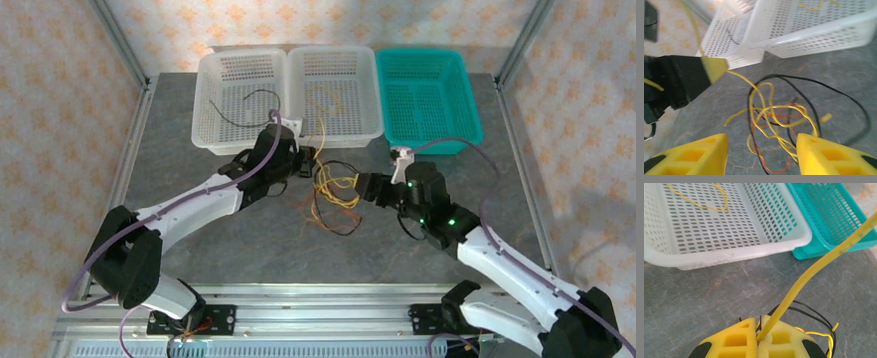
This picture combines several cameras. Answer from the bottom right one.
**Question:** Is point 670,229 less than 37 cm from the camera? (yes/no)
**Answer:** Yes

**Question:** Is point 748,225 less than 23 cm from the camera? (yes/no)
**Answer:** No

**Question:** Is point 763,216 less than 20 cm from the camera? (yes/no)
**Answer:** No

**Question:** Is point 655,208 less than 50 cm from the camera? (yes/no)
**Answer:** Yes

**Question:** Is point 718,268 less than 44 cm from the camera? (yes/no)
**Answer:** Yes

